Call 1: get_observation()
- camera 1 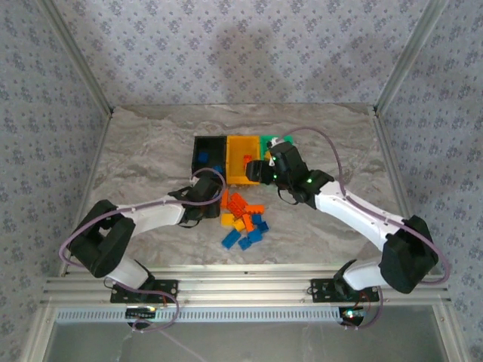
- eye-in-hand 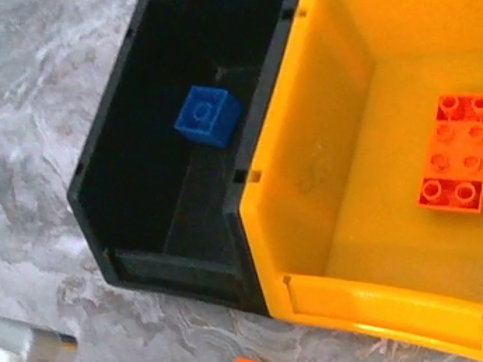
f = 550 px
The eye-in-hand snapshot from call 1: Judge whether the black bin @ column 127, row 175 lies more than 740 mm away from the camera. No
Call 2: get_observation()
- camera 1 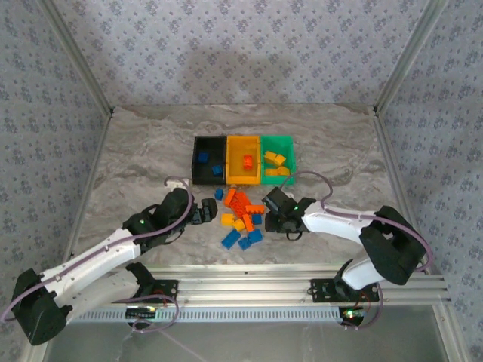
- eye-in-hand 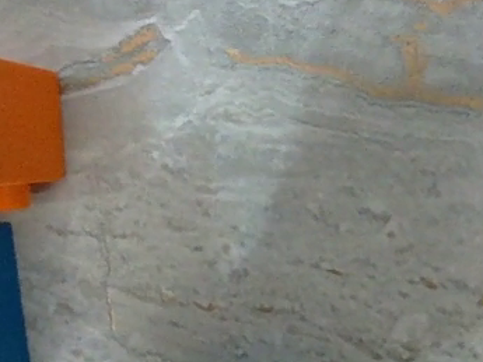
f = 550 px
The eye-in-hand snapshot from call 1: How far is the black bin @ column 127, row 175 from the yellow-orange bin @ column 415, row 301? I'd say 194 mm.
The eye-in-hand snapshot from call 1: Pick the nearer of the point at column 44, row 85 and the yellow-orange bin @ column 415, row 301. The nearer one is the yellow-orange bin @ column 415, row 301.
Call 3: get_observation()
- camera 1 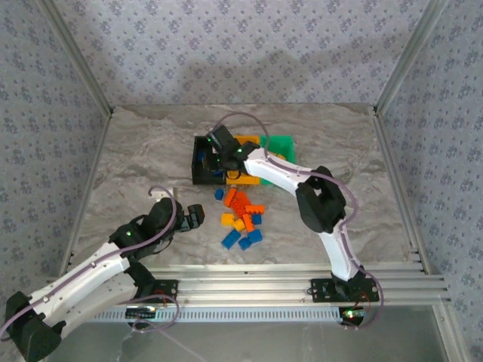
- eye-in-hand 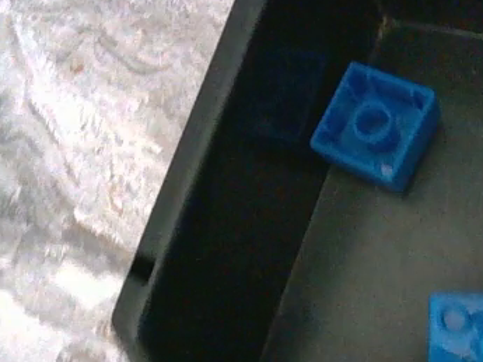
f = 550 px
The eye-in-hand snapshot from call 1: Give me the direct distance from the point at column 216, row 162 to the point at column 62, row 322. ~159 mm
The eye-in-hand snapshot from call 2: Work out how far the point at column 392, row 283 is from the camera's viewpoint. Around 90 mm.
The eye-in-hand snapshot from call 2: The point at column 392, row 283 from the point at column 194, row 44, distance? It comes to 53 mm.
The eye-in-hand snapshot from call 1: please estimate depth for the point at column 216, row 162 About 373 mm.
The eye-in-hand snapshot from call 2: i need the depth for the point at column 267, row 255 It's 95 mm away.
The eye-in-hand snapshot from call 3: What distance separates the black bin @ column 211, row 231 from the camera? Roughly 153 mm from the viewpoint.
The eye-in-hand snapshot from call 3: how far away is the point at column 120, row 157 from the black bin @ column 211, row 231 I get 117 mm.
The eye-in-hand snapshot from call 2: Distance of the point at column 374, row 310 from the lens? The camera is 91 mm from the point at column 374, row 310.
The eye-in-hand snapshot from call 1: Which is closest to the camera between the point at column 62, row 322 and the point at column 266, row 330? The point at column 266, row 330 is closer to the camera.
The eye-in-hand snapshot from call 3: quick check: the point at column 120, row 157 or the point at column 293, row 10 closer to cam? Closer: the point at column 293, row 10
